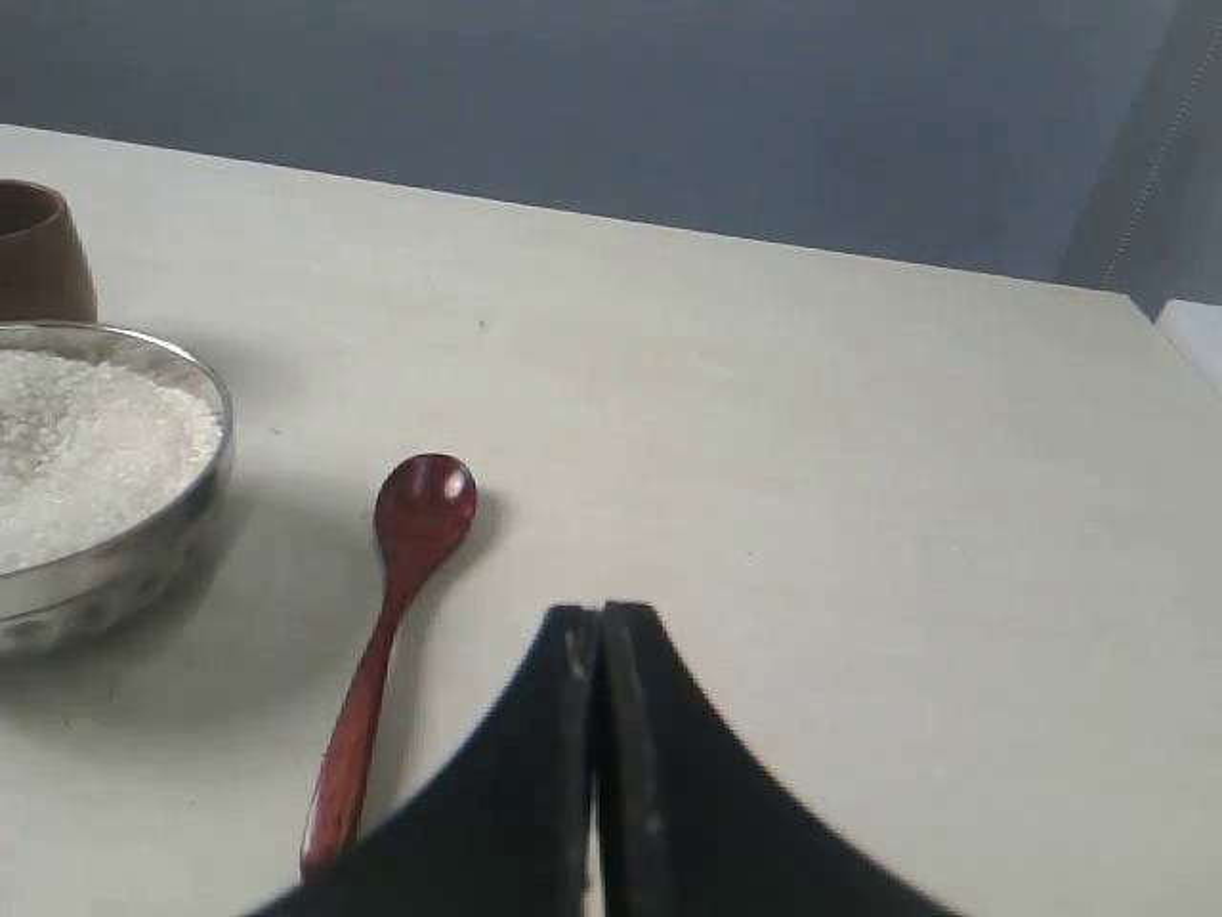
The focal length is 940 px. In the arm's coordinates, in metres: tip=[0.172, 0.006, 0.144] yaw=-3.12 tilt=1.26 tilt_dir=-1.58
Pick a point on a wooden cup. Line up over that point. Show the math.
Wooden cup: at (44, 268)
Where the gripper would land: below the image
Offset right in the image ≈ -0.218 m
Offset up in the image ≈ 0.273 m
Image right, in the arm's axes = (cos(yaw), sin(yaw)) = (cos(-3.12), sin(-3.12)) = (-1.000, -0.022)
Image up, in the arm's axes = (-sin(yaw), cos(yaw)) = (0.022, -1.000)
Move = offset right × image right + offset up × image up = -0.218 × (-1.000, -0.022) + 0.273 × (0.022, -1.000) = (0.224, -0.268) m
New position = tip + move = (0.172, 0.006) + (0.224, -0.268) = (0.396, -0.262) m
Length of the move = √(0.224² + (-0.268)²) = 0.349 m
Lined up already (within 0.02 m)? 0.349 ≥ 0.02, so no
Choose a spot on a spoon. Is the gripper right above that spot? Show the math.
Spoon: at (426, 497)
Where the gripper would land: below the image
Offset right in the image ≈ -0.053 m
Offset up in the image ≈ 0.202 m
Image right, in the arm's axes = (cos(yaw), sin(yaw)) = (cos(-3.12), sin(-3.12)) = (-1.000, -0.022)
Image up, in the arm's axes = (-sin(yaw), cos(yaw)) = (0.022, -1.000)
Move = offset right × image right + offset up × image up = -0.053 × (-1.000, -0.022) + 0.202 × (0.022, -1.000) = (0.057, -0.201) m
New position = tip + move = (0.172, 0.006) + (0.057, -0.201) = (0.229, -0.195) m
Length of the move = √(0.057² + (-0.201)²) = 0.209 m
Lined up (within 0.02 m)? 0.209 ≥ 0.02, so no
